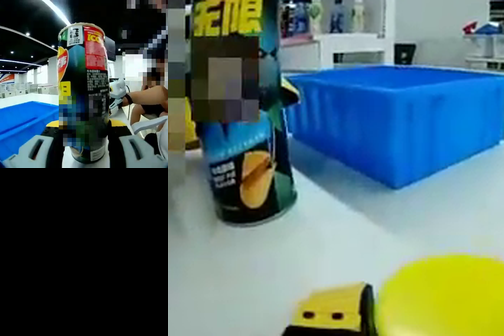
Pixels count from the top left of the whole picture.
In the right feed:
Guess how far the point at [369, 92] is from the lens. No need to be exact. Say it as you would aloud.
Answer: twenty-one centimetres
Depth estimate for the blue box located at [405, 126], please. No need to be exact. Say it as you would aloud.
Answer: twenty centimetres
What's the range from the camera to the can located at [243, 62]? No need to be exact. Say it as you would aloud.
Answer: seventeen centimetres
Need the camera-distance difference: the point at [311, 59] minus the yellow lid located at [459, 321]. No need to be exact. Say it as you would aloud.
Answer: one hundred eighteen centimetres
Does the point at [334, 234] lie farther from the camera than the point at [424, 286]?
Answer: yes
the depth at the point at [380, 126]? No need to be exact. Say it as you would aloud.
Answer: twenty-one centimetres
